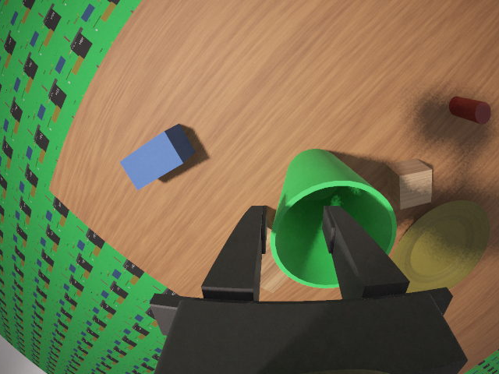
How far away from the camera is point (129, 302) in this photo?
4.346ft

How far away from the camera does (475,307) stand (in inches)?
12.16

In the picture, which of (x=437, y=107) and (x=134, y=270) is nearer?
(x=437, y=107)

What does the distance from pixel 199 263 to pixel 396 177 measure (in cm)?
23.6

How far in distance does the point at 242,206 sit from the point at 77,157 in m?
0.203

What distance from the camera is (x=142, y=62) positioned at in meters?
0.225

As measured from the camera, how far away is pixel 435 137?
0.721 ft

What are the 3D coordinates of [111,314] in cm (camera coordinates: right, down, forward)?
(-87.9, 78.7, 140.9)

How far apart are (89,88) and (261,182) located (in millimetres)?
209

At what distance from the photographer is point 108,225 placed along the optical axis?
30.4cm

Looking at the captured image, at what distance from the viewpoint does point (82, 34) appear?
800 millimetres

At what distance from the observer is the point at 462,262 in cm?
26.4

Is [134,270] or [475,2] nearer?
[475,2]

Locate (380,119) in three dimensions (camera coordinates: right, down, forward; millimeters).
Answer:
(120, -63, 222)

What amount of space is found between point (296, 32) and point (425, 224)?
9.23 inches

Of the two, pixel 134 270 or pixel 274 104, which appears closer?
pixel 274 104

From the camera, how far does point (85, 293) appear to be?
4.474ft
